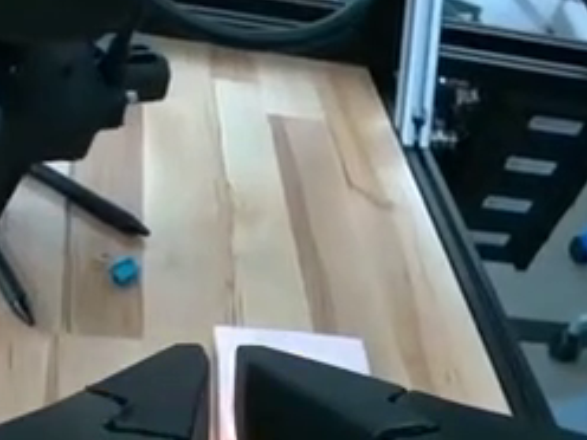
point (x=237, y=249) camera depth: 42.6 centimeters.
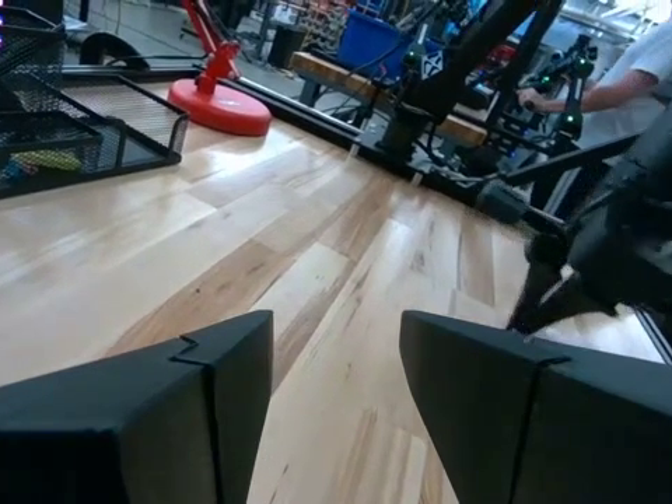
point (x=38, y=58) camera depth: 32.5 centimeters.
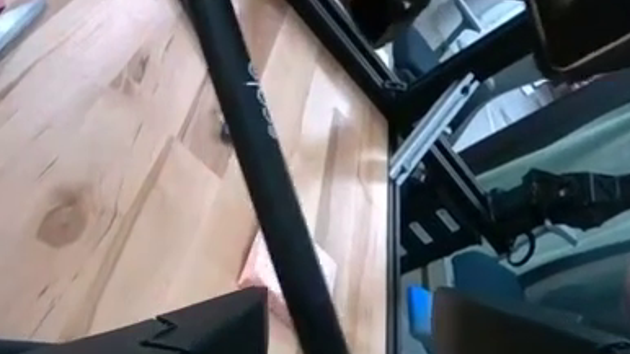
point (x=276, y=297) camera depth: 31.8 centimeters.
